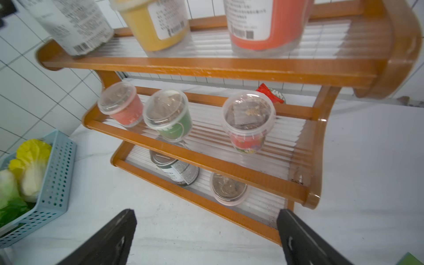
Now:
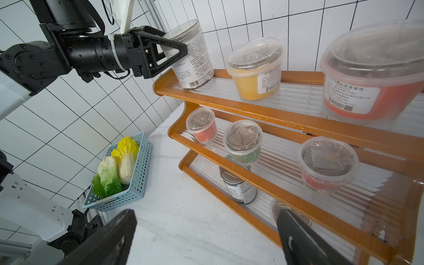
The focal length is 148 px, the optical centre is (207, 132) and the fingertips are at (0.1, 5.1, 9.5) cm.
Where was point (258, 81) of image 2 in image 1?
[152, 17]
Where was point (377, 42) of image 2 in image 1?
out of view
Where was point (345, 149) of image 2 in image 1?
[263, 100]
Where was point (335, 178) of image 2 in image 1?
[255, 131]
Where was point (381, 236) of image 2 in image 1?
[300, 180]
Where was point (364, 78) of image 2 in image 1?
out of view
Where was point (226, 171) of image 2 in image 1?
[157, 153]
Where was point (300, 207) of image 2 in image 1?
[231, 171]
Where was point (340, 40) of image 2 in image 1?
out of view
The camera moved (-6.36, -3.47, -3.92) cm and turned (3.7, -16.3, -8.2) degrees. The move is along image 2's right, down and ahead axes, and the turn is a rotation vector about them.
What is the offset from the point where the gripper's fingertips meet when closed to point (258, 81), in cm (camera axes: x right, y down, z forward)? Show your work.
In image 1: (152, 17)
Lens distortion: small
Without the rotation = (152, 17) rotated by (-3.7, 16.3, 8.2) degrees = (212, 33)
Shift in y = 33 - 81 = -48 px
Pixels from centre = 33 - 132 = -99 px
Depth = (focal length · move down - pixels from centre · move ahead) / shift = (148 · (-3.47) - (-99) · (-3.92)) / (-48) = (-513.56 - 388.08) / (-48) = -901.64 / (-48) = 18.8 cm
Right of the camera ≈ 6.6 cm
Down from the camera ≈ -6.0 cm
From the fingertips = (right, down, depth) - fingertips = (6.6, -6.0, 18.8) - (0.1, 5.1, 9.5) = (6.5, -11.1, 9.3) cm
Would closing now pinch that exact spot? no
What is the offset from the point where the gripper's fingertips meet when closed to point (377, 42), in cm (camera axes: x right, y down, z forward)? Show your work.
In image 1: out of view, so can't triangulate
Estimated depth ≈ 12.7 cm
Right of the camera ≈ 14.7 cm
Down from the camera ≈ -7.2 cm
From the fingertips = (right, down, depth) - fingertips = (14.7, -7.2, 12.7) - (0.1, 5.1, 9.5) = (14.6, -12.3, 3.2) cm
Would closing now pinch that exact spot? no
